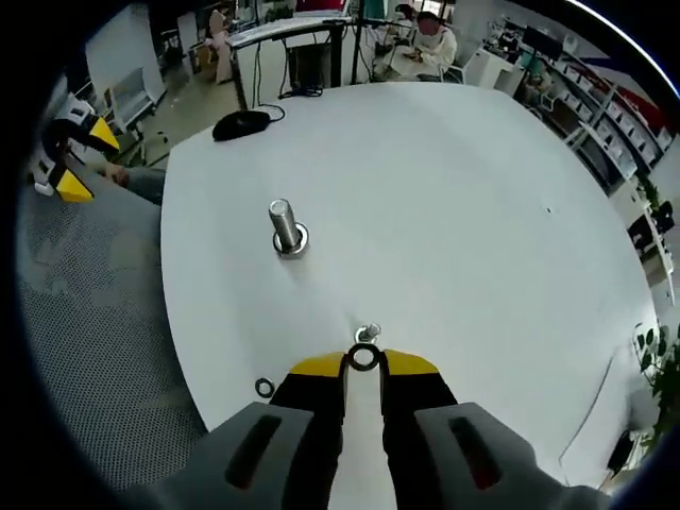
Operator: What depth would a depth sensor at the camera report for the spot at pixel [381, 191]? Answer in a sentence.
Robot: Measured from the camera, the spot at pixel [381, 191] is 27.4 cm away.
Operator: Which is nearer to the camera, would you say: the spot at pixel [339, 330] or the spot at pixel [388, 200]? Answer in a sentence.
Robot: Looking at the spot at pixel [339, 330] and the spot at pixel [388, 200], the camera sits closer to the spot at pixel [339, 330].
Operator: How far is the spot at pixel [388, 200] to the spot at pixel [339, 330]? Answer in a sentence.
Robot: The distance separating the spot at pixel [388, 200] and the spot at pixel [339, 330] is roughly 16.3 cm.
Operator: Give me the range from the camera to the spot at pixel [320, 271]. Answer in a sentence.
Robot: The range from the camera to the spot at pixel [320, 271] is 22.1 cm.
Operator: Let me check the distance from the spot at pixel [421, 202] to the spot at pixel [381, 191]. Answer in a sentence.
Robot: The actual distance between the spot at pixel [421, 202] and the spot at pixel [381, 191] is close to 5.1 cm.
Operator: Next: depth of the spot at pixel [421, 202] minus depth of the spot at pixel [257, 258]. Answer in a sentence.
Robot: The offset in depth of the spot at pixel [421, 202] relative to the spot at pixel [257, 258] is 4.8 cm.
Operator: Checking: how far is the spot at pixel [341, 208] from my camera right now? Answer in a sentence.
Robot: The distance between the camera and the spot at pixel [341, 208] comes out to 25.7 cm.
